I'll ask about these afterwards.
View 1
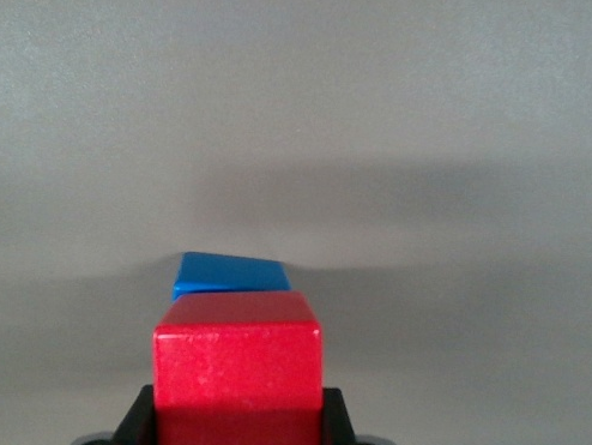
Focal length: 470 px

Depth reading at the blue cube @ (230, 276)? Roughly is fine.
Approximately 204 millimeters.

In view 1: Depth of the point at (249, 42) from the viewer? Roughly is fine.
215 millimeters or so.

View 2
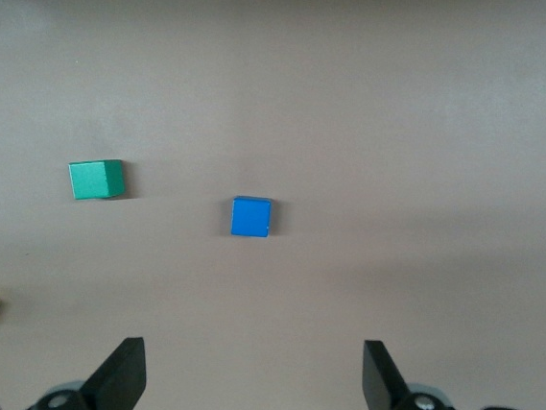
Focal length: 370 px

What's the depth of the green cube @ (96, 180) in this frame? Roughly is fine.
Somewhere near 503 millimeters.

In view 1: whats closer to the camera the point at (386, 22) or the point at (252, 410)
The point at (252, 410) is the nearer one.

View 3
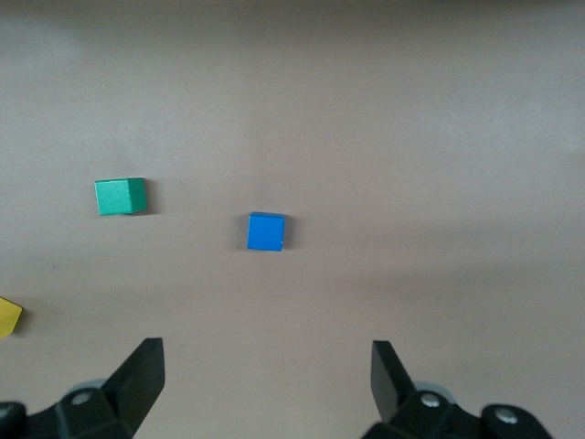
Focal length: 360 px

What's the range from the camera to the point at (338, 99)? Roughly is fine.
Somewhere near 528 millimeters.

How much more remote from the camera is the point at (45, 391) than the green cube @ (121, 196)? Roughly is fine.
The point at (45, 391) is 91 millimeters farther back.

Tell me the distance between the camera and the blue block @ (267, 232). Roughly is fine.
It's 502 millimeters away.

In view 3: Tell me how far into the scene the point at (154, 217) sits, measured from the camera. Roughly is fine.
It's about 552 millimeters away.

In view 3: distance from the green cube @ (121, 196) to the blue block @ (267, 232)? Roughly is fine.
It's about 214 millimeters.

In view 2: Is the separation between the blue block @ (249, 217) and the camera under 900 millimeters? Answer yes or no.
Yes

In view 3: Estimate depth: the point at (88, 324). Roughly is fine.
Approximately 575 millimeters.

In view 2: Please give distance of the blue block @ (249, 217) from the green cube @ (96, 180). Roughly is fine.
Roughly 212 millimeters.

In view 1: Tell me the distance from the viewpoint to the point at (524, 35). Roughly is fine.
The point at (524, 35) sits about 230 millimeters away.

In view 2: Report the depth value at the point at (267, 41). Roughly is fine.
Depth: 520 millimeters.

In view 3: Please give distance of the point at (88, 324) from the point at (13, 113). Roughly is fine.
approx 346 millimeters

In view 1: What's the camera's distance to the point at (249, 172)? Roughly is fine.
Approximately 227 millimeters.

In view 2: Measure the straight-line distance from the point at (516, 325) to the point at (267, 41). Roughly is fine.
It's about 570 millimeters.

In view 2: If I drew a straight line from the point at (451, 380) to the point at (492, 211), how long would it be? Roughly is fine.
277 millimeters

